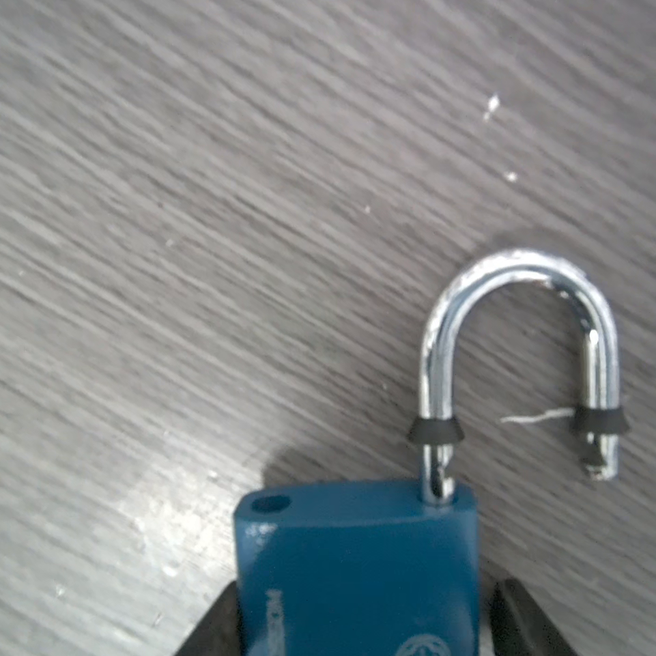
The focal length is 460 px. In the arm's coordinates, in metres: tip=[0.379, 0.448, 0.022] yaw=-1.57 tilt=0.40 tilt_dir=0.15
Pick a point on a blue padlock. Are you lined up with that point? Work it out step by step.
Blue padlock: at (360, 635)
Going straight down, the gripper lands at: (374, 601)
Offset right in the picture ≈ -0.002 m
Offset up in the picture ≈ 0.003 m
Picture right, in the arm's axes = (cos(yaw), sin(yaw)) = (cos(-1.57), sin(-1.57)) = (0.001, -1.000)
Picture up, in the arm's axes = (-sin(yaw), cos(yaw)) = (1.000, 0.001)
Move = offset right * picture right + offset up * picture up = -0.002 * (0.001, -1.000) + 0.003 * (1.000, 0.001) = (0.003, 0.002) m
Target = tip + move = (0.379, 0.448) + (0.003, 0.002) = (0.382, 0.450) m
Distance to move = sqrt(0.003^2 + 0.002^2) = 0.004 m
Lined up (within 0.02 m)? 0.004 < 0.02, so yes
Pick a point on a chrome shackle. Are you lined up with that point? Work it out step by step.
Chrome shackle: at (519, 264)
Going straight down, the gripper lands at: (374, 601)
Offset right in the picture ≈ 0.027 m
Offset up in the picture ≈ 0.063 m
Picture right, in the arm's axes = (cos(yaw), sin(yaw)) = (cos(-1.57), sin(-1.57)) = (0.001, -1.000)
Picture up, in the arm's axes = (-sin(yaw), cos(yaw)) = (1.000, 0.001)
Move = offset right * picture right + offset up * picture up = 0.027 * (0.001, -1.000) + 0.063 * (1.000, 0.001) = (0.063, -0.027) m
Target = tip + move = (0.379, 0.448) + (0.063, -0.027) = (0.442, 0.421) m
Distance to move = sqrt(0.063^2 + (-0.027)^2) = 0.069 m
Lined up (within 0.02 m)? 0.069 >= 0.02, so no
